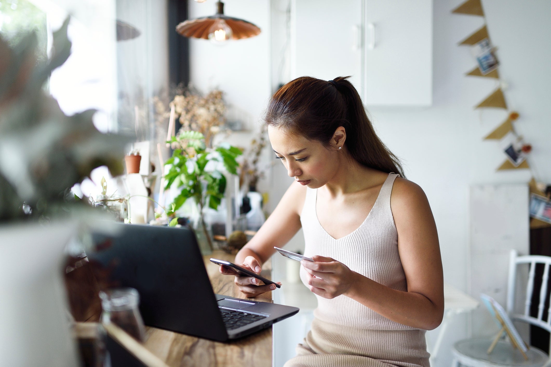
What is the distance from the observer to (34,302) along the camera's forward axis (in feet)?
1.42

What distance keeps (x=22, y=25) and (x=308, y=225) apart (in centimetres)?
102

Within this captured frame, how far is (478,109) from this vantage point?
238cm

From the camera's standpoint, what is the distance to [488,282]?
2.38 meters

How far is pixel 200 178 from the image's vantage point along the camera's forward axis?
1730 mm

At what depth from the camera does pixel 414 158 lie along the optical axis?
2.37 metres

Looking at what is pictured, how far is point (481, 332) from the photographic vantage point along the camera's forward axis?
2.42 metres

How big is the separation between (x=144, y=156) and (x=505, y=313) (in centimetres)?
221

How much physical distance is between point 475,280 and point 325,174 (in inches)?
67.0

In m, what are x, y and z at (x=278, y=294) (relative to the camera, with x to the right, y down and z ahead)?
(0.02, 0.64, 2.27)

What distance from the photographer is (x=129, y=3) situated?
1.75 metres

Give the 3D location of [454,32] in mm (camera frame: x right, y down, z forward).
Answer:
(1051, -884, 2322)

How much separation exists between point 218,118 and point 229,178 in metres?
0.52

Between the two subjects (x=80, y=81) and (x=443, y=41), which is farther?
(x=443, y=41)

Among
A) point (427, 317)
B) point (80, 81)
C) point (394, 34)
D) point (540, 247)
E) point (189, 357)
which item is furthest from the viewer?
point (540, 247)

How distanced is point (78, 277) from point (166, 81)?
179 cm

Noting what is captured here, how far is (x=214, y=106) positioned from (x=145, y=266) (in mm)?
1570

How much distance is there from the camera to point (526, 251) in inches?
94.2

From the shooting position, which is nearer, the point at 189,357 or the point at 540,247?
the point at 189,357

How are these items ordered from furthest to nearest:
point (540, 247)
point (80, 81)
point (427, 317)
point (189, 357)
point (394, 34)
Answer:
point (540, 247) → point (394, 34) → point (427, 317) → point (189, 357) → point (80, 81)

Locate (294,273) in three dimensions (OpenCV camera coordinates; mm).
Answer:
(105, 498, 2197)

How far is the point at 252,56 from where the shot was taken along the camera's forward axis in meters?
2.30

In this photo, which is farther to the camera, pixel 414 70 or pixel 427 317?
pixel 414 70
